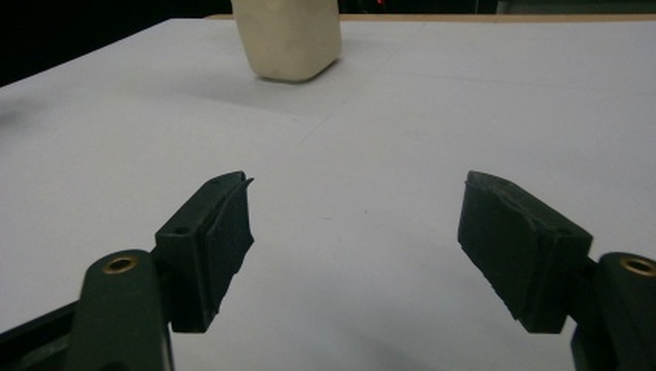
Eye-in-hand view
What is the Euclidean distance between pixel column 611, row 187 and pixel column 124, row 347? I need it in millimeters. Tell me briefly.
My estimate is 217 millimetres.
How much distance separates the camera from pixel column 194, row 88? I need it in millimeters. Tell me briefly.
Close to 360 millimetres.
distance camera pixel column 124, row 347
I need it in millimeters. Tell me briefly.
Pixel column 124, row 347 sits about 49 millimetres away.
Depth of pixel column 109, row 104 from the viewer? I need it in millimeters. Tell me briefly.
The camera is 363 millimetres from pixel column 109, row 104.
How far is pixel column 594, row 119 from where the picture was taken? I need it in millimeters. Tell me briefly.
The depth is 216 millimetres.
Out of pixel column 652, row 232 and pixel column 126, row 76, which one is the farther away? Tell me briefly.
pixel column 126, row 76
How far is pixel column 109, row 104 away from pixel column 194, row 88? I need it in millimeters. Tell me briefly.
Around 96 millimetres.
